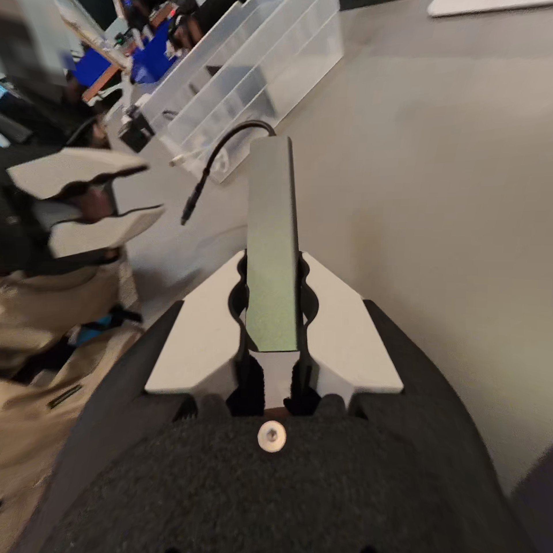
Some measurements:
- Camera-wise, the point at (347, 47) or the point at (516, 365), which is closer?
(A) the point at (516, 365) (B) the point at (347, 47)
- (A)
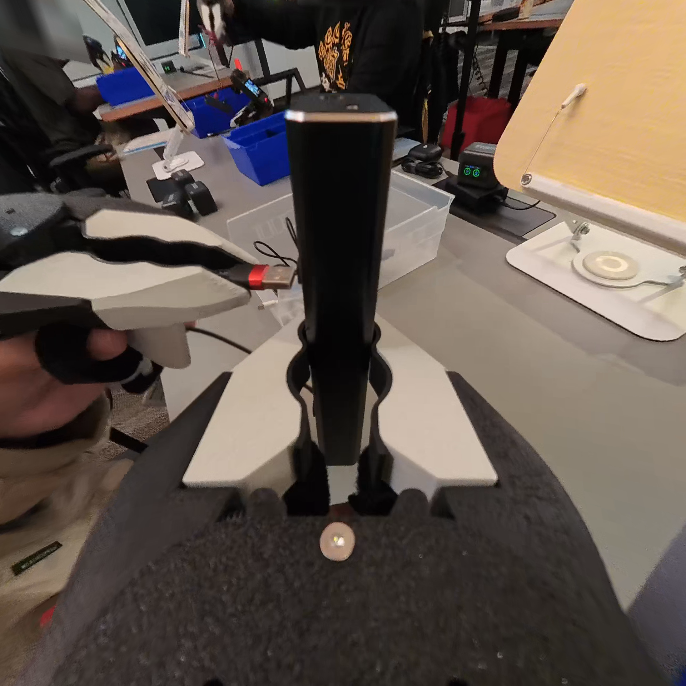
- Camera-wise, the point at (579, 383) or the point at (76, 403), which is closer?
(A) the point at (579, 383) (B) the point at (76, 403)
- (B)
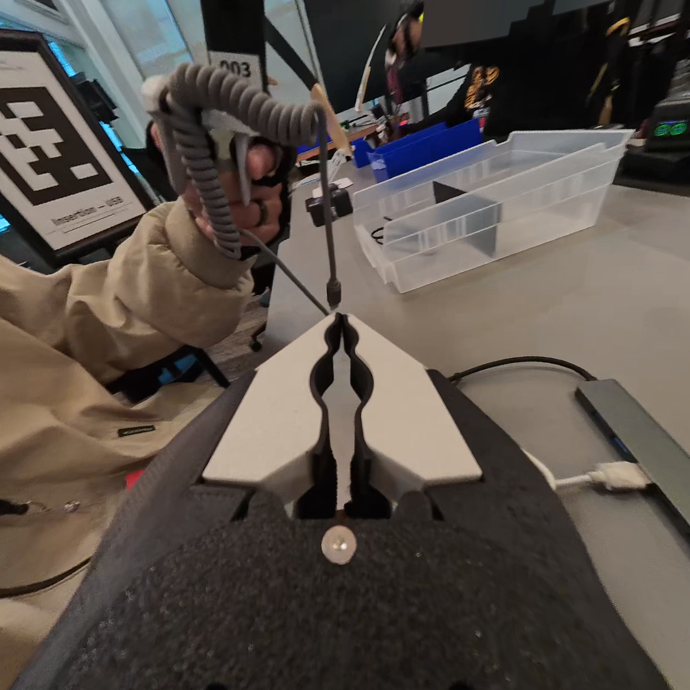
- Camera-wise, the point at (34, 183) or the point at (468, 447), which is closer?
(A) the point at (34, 183) (B) the point at (468, 447)
- (B)
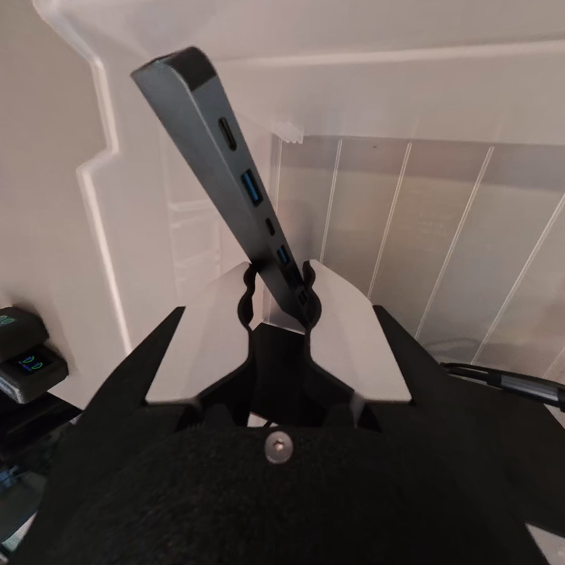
- Camera-wise, the point at (59, 465) or the point at (560, 8), which is closer?
(A) the point at (59, 465) (B) the point at (560, 8)
- (A)
